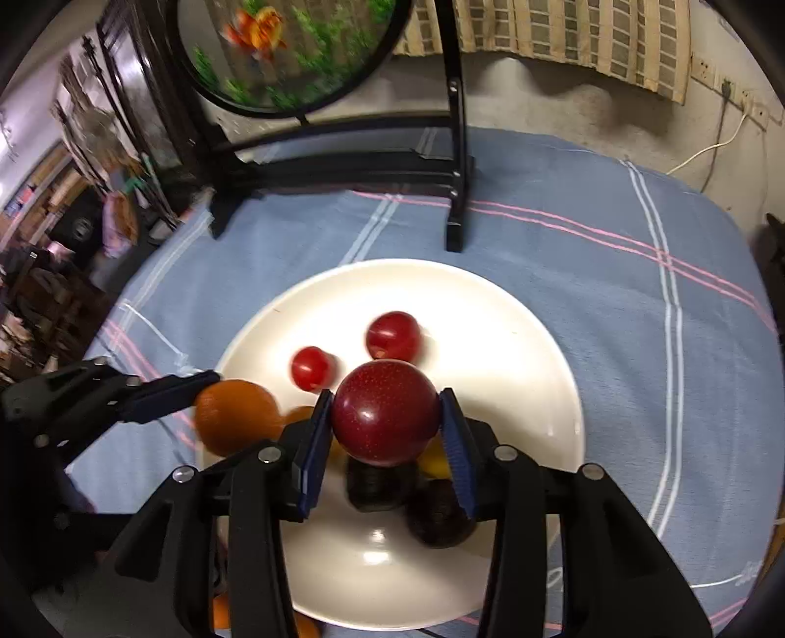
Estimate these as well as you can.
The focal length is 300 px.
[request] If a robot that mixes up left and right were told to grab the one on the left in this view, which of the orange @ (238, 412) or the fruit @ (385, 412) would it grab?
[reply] The fruit
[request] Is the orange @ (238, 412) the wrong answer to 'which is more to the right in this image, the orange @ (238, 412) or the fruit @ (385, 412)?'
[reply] Yes
